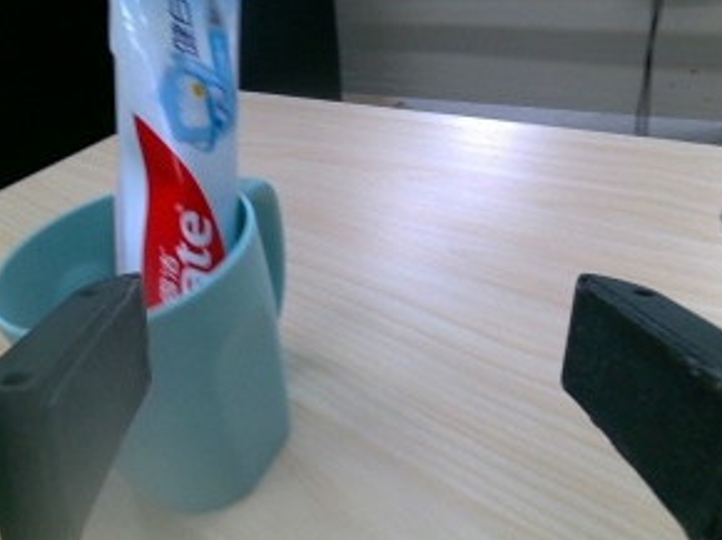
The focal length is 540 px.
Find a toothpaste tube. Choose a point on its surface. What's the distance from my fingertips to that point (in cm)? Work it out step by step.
Where the fingertips would meet: at (350, 309), depth: about 11.2 cm
Toothpaste tube: at (175, 6), depth: about 16.5 cm
Ahead = object depth - fingertip depth = 16.5 - 11.2 = 5.3 cm
Right of the fingertips: about -4.9 cm
Down from the fingertips: about -8.9 cm
Total distance = sqrt(ahead^2 + right^2 + down^2) = sqrt(5.3^2 + (-4.9)^2 + (-8.9)^2) = 11.5 cm
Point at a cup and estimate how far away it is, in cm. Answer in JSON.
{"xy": [210, 424], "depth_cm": 18.4}
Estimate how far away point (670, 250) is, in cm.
27.2
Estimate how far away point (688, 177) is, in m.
0.320
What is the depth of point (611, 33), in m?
1.156
